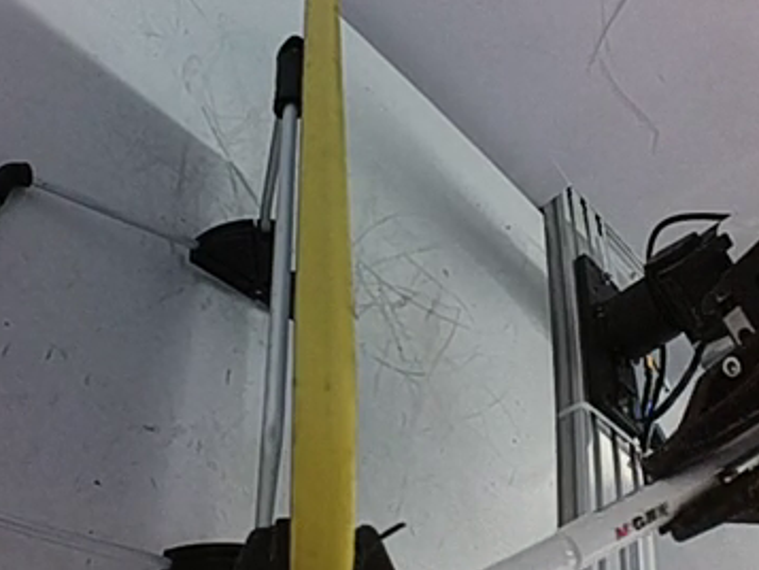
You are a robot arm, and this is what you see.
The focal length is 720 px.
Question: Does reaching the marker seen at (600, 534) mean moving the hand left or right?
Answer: Right, I think.

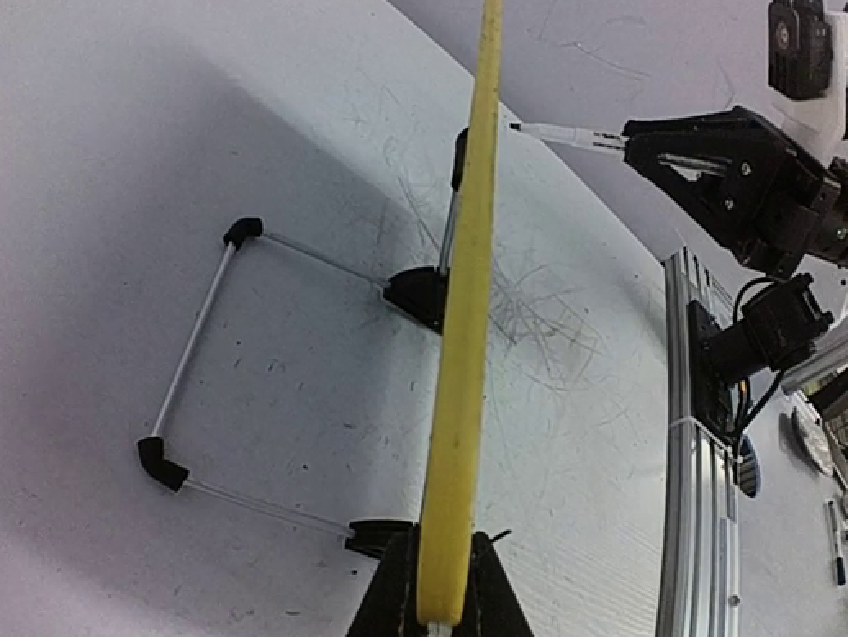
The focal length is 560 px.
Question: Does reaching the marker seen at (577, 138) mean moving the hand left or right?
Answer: Right, I think.

